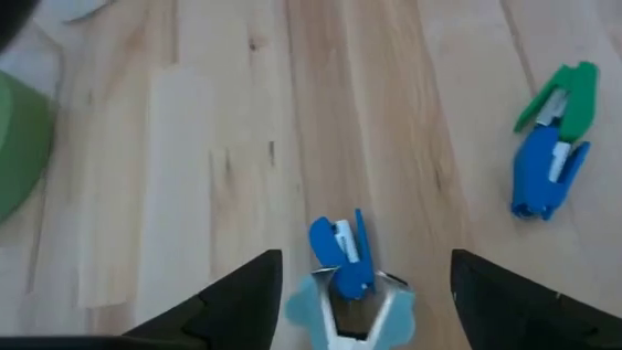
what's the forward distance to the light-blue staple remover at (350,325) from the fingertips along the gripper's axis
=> 3.4 centimetres more.
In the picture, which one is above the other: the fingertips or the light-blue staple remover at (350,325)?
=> The fingertips appear above the light-blue staple remover at (350,325) in the picture.
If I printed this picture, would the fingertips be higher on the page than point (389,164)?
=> No.
